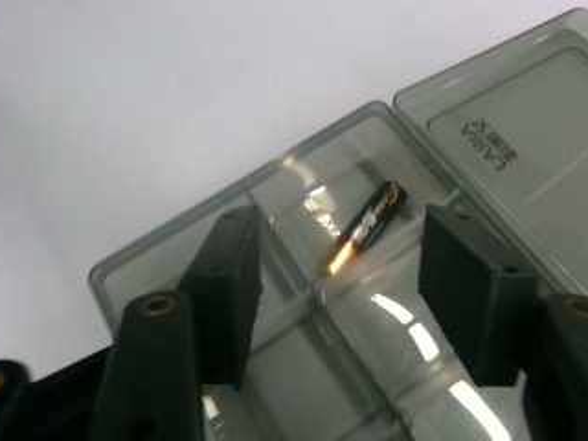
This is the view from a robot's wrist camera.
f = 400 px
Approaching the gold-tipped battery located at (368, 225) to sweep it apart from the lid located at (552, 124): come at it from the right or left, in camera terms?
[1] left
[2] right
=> 2
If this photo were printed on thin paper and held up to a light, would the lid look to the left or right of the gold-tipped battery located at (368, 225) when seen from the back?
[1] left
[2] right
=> 1
